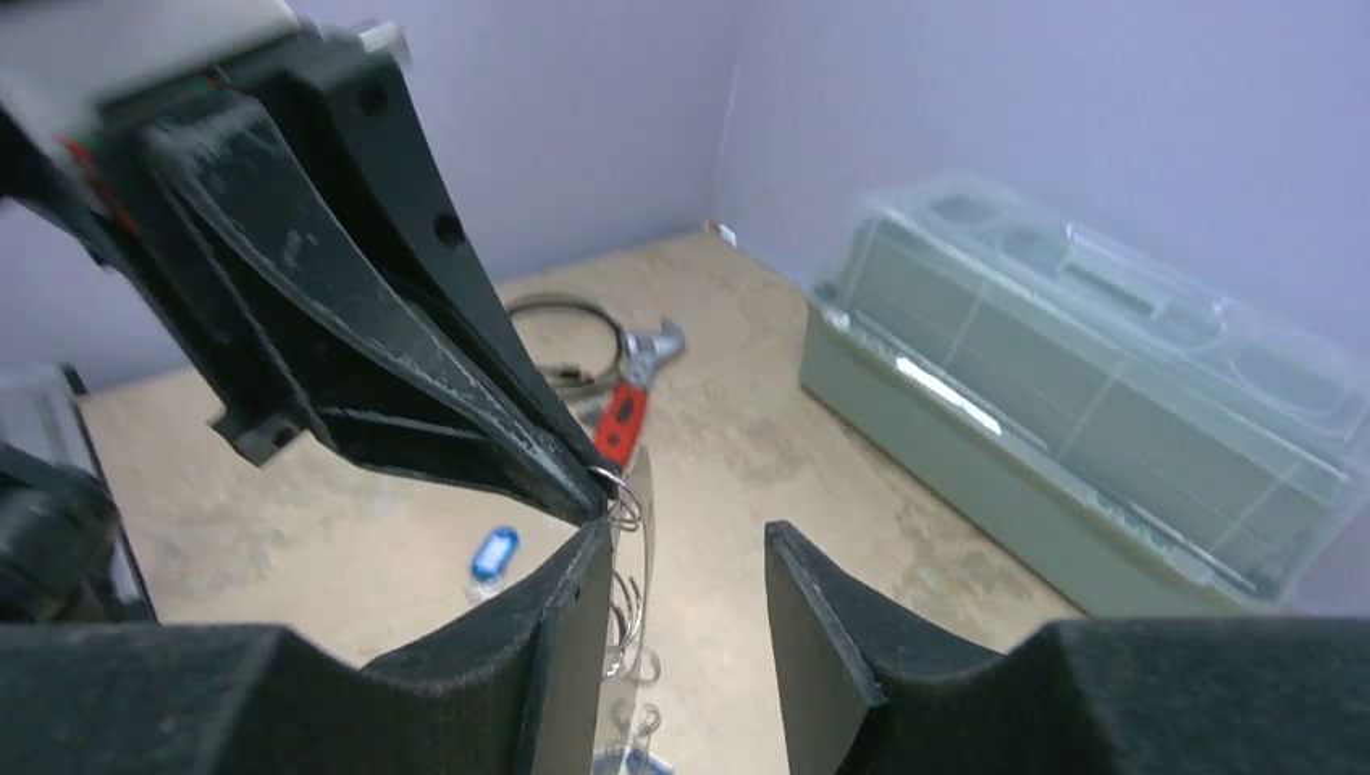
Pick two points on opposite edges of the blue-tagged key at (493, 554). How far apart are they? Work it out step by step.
Real size ~ 4.3 cm
Edges: (480, 580), (508, 529)
Size in the image = sqrt((508 - 480)**2 + (580 - 529)**2) = 58 px
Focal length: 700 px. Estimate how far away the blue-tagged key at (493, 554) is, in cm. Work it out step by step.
Depth = focal length * real size / size in the image = 700 * 4.3 / 58 = 51.9 cm
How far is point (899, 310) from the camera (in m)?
0.60
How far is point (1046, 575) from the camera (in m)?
0.57
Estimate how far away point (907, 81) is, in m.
0.72
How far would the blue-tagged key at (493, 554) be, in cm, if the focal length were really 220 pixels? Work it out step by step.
Depth = focal length * real size / size in the image = 220 * 4.3 / 58 = 16.3 cm
